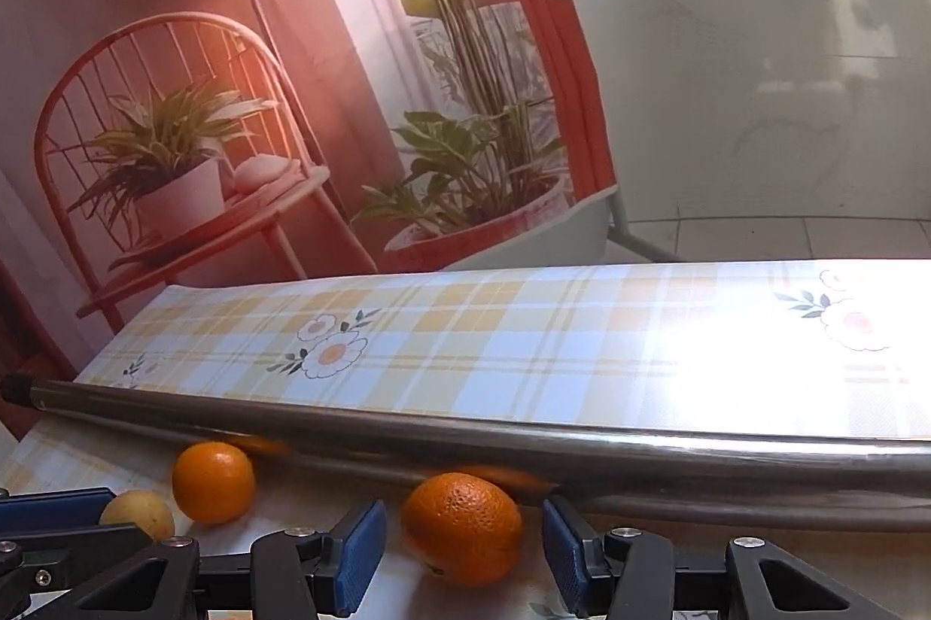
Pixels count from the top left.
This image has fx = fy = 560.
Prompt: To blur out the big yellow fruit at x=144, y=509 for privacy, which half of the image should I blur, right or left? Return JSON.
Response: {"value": "left"}

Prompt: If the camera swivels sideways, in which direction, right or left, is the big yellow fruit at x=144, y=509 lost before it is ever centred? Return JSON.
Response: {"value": "right"}

